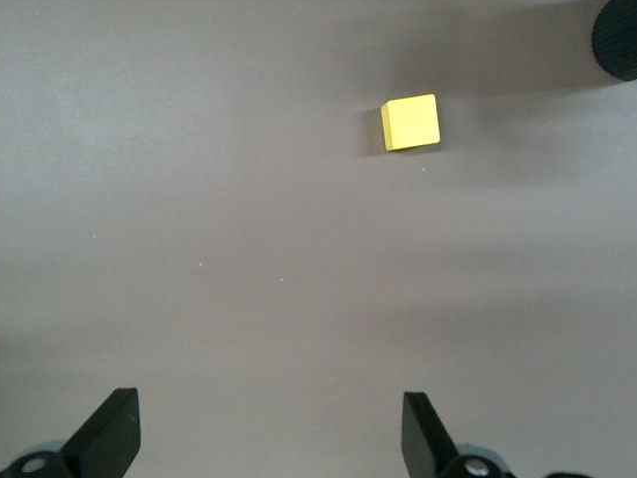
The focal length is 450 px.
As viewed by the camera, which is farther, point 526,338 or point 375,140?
point 526,338

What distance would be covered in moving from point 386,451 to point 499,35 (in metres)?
0.52

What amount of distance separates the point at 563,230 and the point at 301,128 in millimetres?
333

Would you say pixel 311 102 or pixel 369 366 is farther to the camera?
pixel 369 366

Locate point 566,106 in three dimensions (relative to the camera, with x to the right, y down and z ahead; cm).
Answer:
(28.3, -15.2, 51.8)

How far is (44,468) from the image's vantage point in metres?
0.10

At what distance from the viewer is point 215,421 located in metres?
0.57

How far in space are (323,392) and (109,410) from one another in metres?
0.47

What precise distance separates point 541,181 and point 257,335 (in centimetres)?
38.6

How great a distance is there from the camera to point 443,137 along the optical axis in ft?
1.71

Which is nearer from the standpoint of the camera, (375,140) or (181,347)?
(375,140)

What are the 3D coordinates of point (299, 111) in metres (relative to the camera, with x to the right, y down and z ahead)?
(-0.022, -0.145, 0.514)

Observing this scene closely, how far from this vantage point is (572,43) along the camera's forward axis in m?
0.51

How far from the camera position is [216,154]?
519 millimetres

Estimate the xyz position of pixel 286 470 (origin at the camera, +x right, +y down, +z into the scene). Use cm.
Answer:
(-4.3, 30.4, 58.5)

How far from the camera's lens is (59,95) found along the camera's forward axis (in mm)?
505

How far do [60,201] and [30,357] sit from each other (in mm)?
207

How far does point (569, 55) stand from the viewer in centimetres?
50.9

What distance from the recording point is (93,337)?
551 millimetres

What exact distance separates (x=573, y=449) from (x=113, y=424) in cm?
64.0

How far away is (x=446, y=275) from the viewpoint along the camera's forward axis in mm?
547
